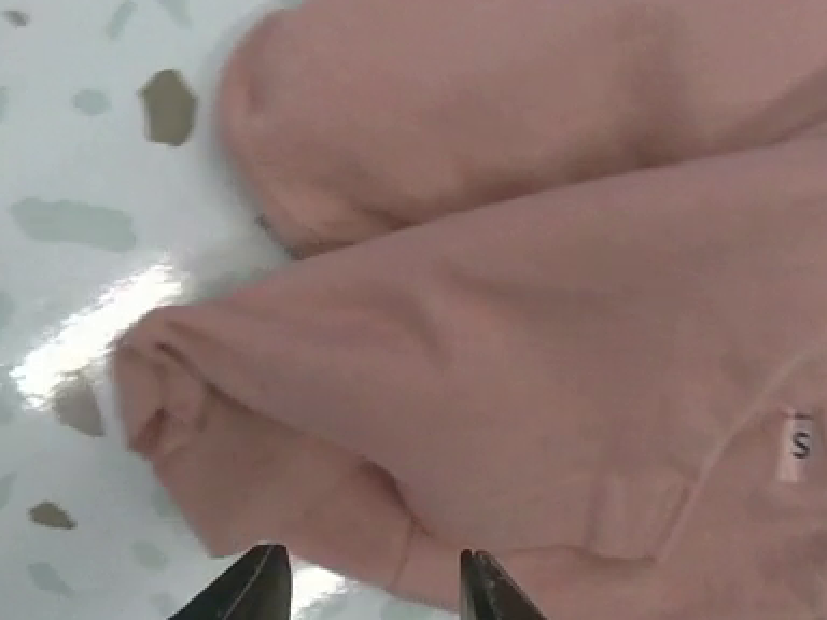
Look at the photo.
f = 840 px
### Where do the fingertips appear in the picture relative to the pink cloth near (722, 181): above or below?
The fingertips appear below the pink cloth near (722, 181) in the picture.

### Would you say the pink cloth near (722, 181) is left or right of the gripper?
The answer is right.

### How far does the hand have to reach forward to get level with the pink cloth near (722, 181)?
Roughly 7.9 centimetres ahead of the tips.

